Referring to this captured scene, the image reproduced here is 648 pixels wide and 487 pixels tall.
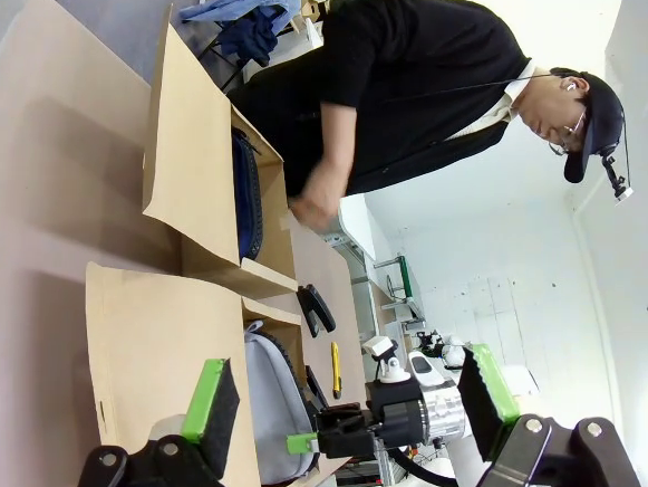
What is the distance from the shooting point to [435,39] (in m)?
0.641

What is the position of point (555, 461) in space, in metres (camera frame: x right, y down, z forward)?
(0.060, 0.056, 0.081)

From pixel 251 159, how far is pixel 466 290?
11.178 feet

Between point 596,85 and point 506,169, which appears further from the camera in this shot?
point 506,169

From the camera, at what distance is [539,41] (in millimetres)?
2343

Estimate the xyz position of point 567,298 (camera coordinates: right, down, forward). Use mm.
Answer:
(2289, 504, 3316)

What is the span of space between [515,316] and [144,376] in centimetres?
371.3

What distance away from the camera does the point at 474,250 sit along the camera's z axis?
371.0cm

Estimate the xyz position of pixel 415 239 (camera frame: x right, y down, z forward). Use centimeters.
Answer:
(89.8, -4.1, 391.0)

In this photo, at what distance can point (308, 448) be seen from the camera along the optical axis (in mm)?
440

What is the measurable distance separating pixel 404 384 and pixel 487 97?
22.52 inches

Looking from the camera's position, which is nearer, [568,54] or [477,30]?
[477,30]

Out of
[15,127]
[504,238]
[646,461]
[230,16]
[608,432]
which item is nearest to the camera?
[608,432]

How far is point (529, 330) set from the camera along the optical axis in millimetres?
3338

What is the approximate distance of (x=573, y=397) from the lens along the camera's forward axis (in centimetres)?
300.2

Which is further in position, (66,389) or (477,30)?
(477,30)

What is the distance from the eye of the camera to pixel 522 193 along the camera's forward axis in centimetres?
353.8

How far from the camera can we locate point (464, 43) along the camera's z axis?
64.8cm

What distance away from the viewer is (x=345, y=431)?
1.431ft

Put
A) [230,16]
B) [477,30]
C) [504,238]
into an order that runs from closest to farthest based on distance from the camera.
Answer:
[477,30] < [230,16] < [504,238]

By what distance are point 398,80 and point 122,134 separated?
0.501 m

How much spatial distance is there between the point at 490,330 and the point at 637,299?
1396 millimetres

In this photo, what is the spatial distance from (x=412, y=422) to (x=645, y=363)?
131.79 inches
